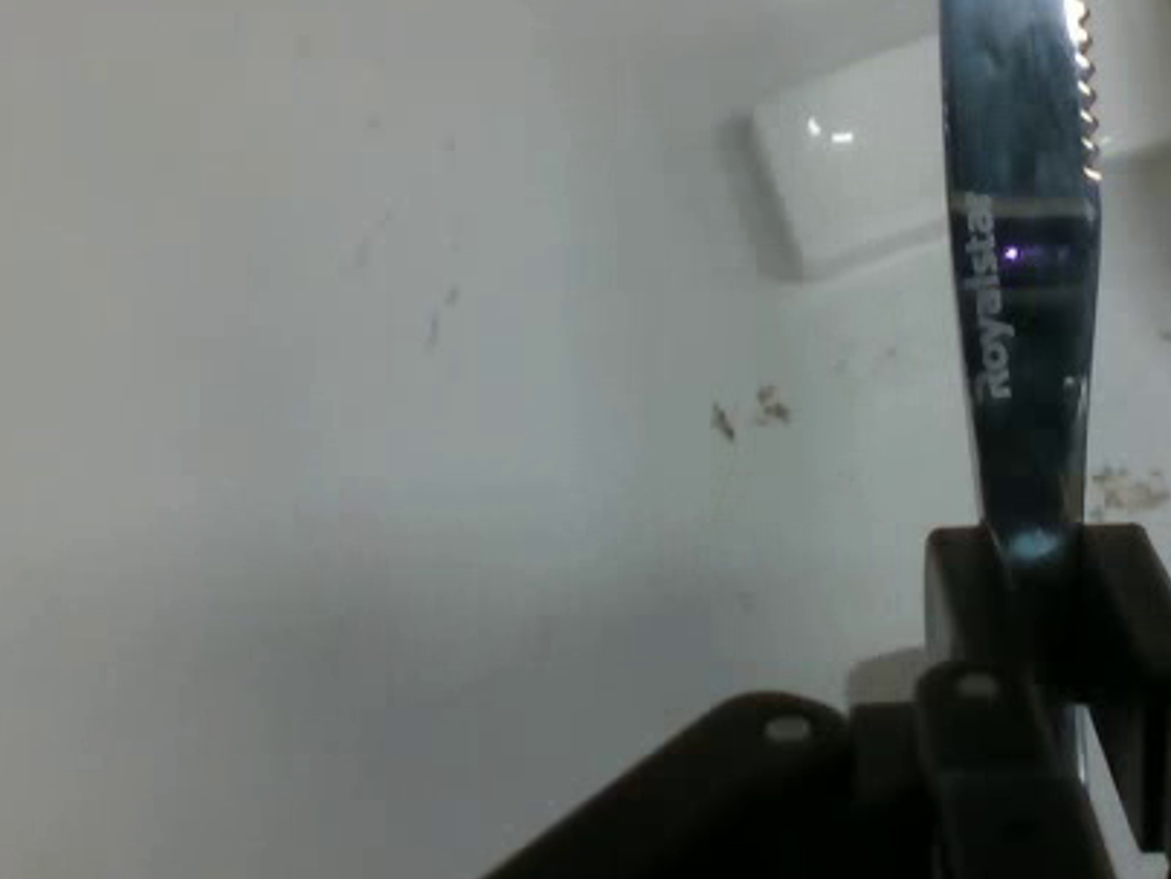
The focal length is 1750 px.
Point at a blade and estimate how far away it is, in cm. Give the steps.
Pixel: (1018, 68)
Edge pixels: (949, 154), (1094, 146)
Span in pixels = √((1094 - 949)² + (154 - 146)²) = 145 px
Real span ≈ 1.5 cm
Distance from the camera = focal length × real span / span in pixels = 1750 × 1.5 / 145 = 18.1 cm
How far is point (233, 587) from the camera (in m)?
0.325
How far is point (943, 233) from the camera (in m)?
0.305
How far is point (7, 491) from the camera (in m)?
0.330
